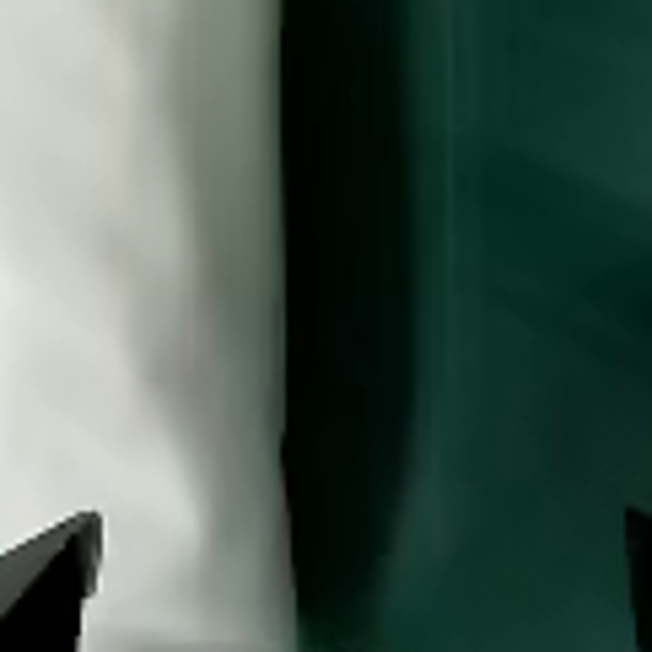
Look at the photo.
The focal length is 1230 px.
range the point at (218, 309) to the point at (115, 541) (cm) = 5
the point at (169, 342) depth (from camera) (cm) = 18
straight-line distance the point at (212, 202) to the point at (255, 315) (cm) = 2
